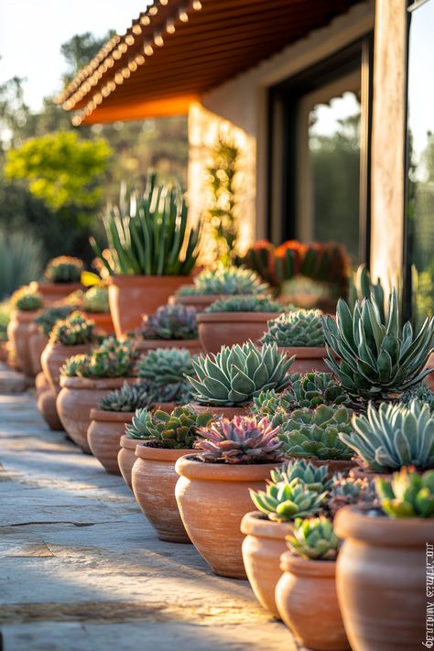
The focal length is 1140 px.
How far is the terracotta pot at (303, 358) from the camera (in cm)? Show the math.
Endpoints: (280, 349), (325, 349)
Actual size ≈ 23.9 cm
Size in the image = 325 - 280 = 45 px
Distance = focal length × actual size / size in the image = 1140 × 23.9 / 45 = 605.5 cm
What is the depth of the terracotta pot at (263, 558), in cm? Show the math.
Endpoints: (287, 522), (273, 617)
Actual size ≈ 31.8 cm
Size in the image = √((287 - 273)² + (617 - 522)²) = 96 px
Distance = focal length × actual size / size in the image = 1140 × 31.8 / 96 = 377.6 cm
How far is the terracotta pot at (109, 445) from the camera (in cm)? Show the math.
Endpoints: (124, 412), (111, 474)
Actual size ≈ 37.3 cm
Size in the image = √((124 - 111)² + (474 - 412)²) = 63 px
Distance = focal length × actual size / size in the image = 1140 × 37.3 / 63 = 675.0 cm
